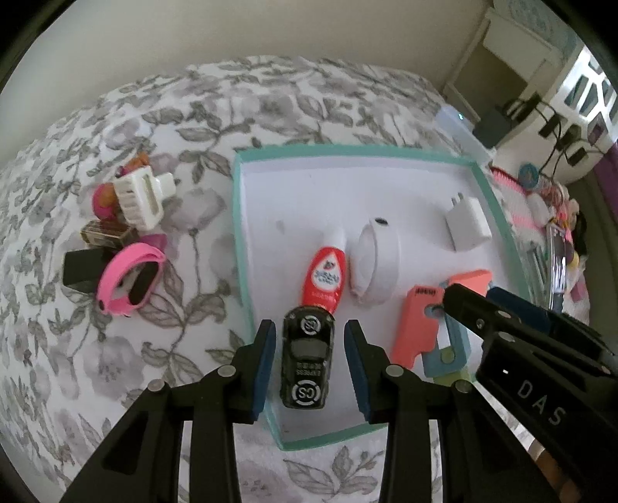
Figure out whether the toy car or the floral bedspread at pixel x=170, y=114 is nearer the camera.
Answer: The toy car.
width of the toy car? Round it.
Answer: Approx. 3 cm.
